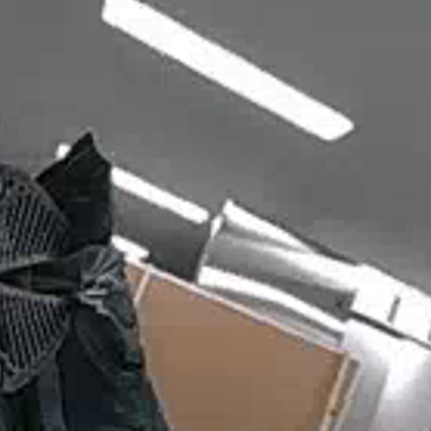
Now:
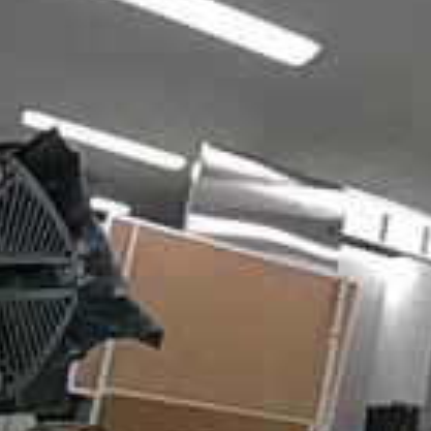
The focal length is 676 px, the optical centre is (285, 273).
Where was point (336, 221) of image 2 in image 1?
[346, 296]
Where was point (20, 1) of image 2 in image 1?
[72, 42]
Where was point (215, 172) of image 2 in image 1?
[234, 229]
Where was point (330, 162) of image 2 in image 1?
[349, 238]
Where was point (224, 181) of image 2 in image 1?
[242, 240]
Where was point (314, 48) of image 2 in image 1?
[347, 126]
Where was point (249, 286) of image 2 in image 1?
[250, 349]
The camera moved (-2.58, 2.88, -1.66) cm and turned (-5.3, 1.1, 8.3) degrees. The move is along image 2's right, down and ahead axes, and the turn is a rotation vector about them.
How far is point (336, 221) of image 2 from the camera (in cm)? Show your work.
Match in image 1: (346, 296)
Lens distortion: small
With the camera's turn undone = (346, 296) rotated by (5.3, -1.1, -8.3) degrees = (331, 226)
Parallax in x = 331 - 336 = -5 px, too small to triangulate
Depth by eye ≈ 496.0 cm
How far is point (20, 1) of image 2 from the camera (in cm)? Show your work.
Match in image 1: (72, 42)
Lens distortion: small
With the camera's turn undone = (72, 42) rotated by (5.3, -1.1, -8.3) degrees = (13, 4)
Parallax in x = 13 - 20 = -7 px, too small to triangulate
Depth by eye ≈ 340.8 cm
